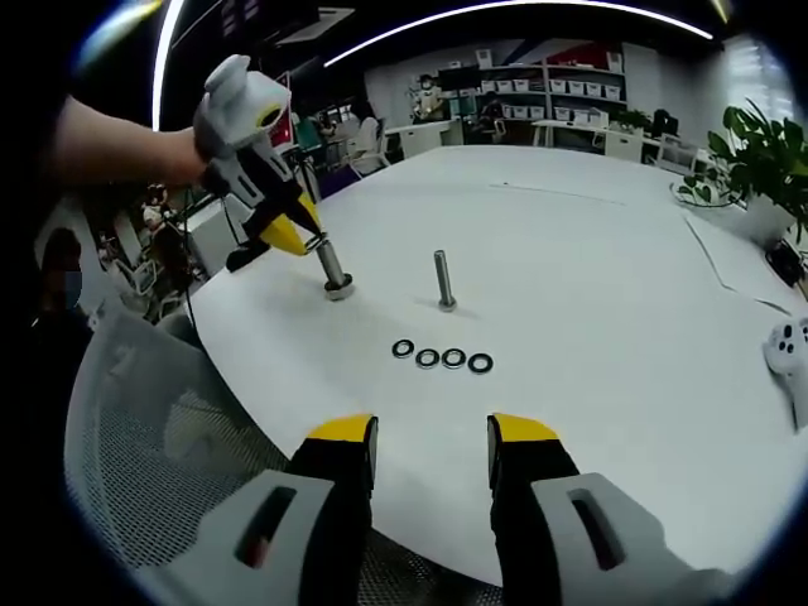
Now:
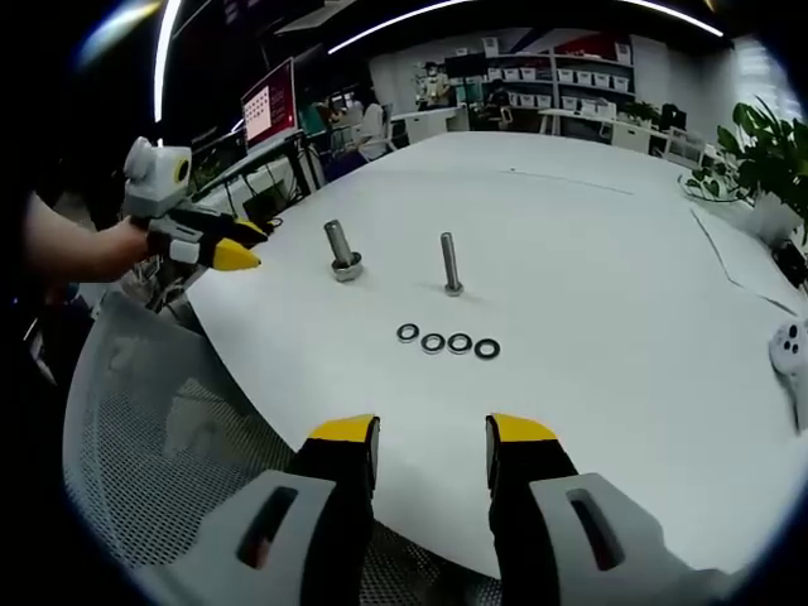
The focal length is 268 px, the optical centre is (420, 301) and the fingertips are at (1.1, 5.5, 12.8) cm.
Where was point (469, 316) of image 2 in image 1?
[463, 331]
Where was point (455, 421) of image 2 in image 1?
[452, 431]
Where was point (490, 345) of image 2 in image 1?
[483, 359]
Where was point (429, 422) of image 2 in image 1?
[426, 433]
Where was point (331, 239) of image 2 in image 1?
[322, 259]
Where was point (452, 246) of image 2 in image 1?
[445, 263]
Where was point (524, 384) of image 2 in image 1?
[518, 395]
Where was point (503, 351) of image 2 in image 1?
[496, 365]
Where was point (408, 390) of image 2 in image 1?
[404, 403]
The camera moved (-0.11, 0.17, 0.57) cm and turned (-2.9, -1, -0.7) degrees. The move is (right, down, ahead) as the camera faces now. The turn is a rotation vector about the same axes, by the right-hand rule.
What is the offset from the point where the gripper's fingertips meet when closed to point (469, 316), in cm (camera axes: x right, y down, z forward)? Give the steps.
In image 1: (463, 331)
Lens distortion: small
Without the rotation = (463, 331) rotated by (2.9, 1, 0.7) degrees = (467, 318)
Shift in x = 467 − 469 = -2 px, too small to triangulate
Estimated depth ≈ 22.2 cm
Right of the camera = (x − centre x) × depth / focal length = (469 − 420) × 22.2 / 268 = 4.1 cm
Down from the camera = (y − centre y) × depth / focal length = (316 − 301) × 22.2 / 268 = 1.2 cm
From the fingertips = (right, down, depth) − fingertips = (4.1, 1.2, 22.2) − (1.1, 5.5, 12.8) = (3.0, -4.3, 9.4) cm
Would closing now pinch that exact spot? no
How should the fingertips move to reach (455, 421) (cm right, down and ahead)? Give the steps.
In image 1: (452, 431)
Lens distortion: small
Without the rotation = (452, 431) rotated by (2.9, 1, 0.7) degrees = (454, 415)
Shift in y = 415 − 421 = -6 px, too small to triangulate
Estimated depth ≈ 15.8 cm
Right of the camera ≈ 2.2 cm
Down from the camera ≈ 7.7 cm
From the fingertips = (right, down, depth) − fingertips = (2.2, 7.7, 15.8) − (1.1, 5.5, 12.8) = (1.1, 2.2, 3.0) cm
Would closing now pinch that exact spot? no
